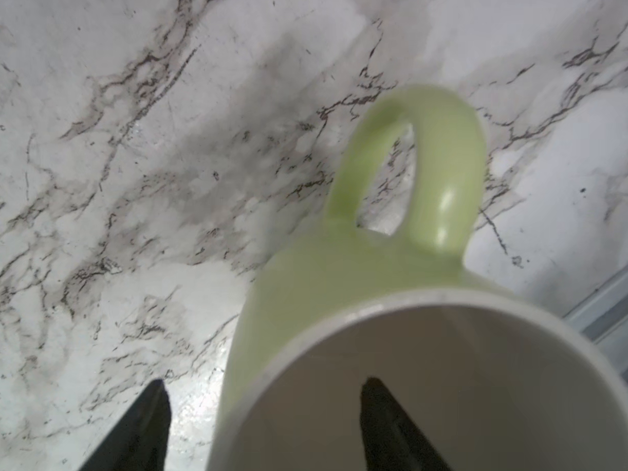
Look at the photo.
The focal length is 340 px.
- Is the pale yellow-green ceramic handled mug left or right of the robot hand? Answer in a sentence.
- In the photo, the pale yellow-green ceramic handled mug is found to the right of the gripper.
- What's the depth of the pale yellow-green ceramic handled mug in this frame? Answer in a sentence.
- The pale yellow-green ceramic handled mug has a depth from the camera of 2.8 inches.
